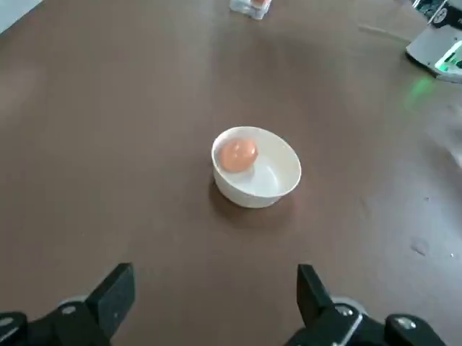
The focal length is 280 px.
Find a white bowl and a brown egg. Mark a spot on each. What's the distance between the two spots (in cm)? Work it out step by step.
White bowl: pixel (273, 176), depth ≈ 39.9 cm
Brown egg: pixel (240, 153), depth ≈ 37.4 cm
Gap across the image ≈ 5.7 cm
Depth gap = 39.9 - 37.4 = 2.5 cm
Total distance = √(gap across the image² + depth gap²) = √(5.7² + 2.5²) = 6.2 cm
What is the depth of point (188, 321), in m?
0.273
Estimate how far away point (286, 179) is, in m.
0.381
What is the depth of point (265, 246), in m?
0.342
